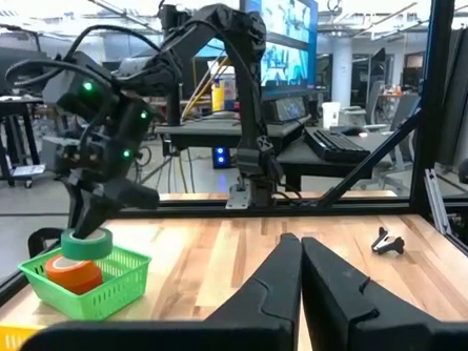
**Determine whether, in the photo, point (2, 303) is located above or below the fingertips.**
below

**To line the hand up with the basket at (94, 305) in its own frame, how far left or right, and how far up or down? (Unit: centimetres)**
left by 22.6, down by 21.9

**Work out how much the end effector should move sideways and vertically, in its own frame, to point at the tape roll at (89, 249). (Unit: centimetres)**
left by 25.1, down by 17.3

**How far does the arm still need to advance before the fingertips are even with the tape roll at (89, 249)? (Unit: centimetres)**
30.1

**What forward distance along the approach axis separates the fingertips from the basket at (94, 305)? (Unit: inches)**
9.7

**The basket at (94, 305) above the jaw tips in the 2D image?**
no

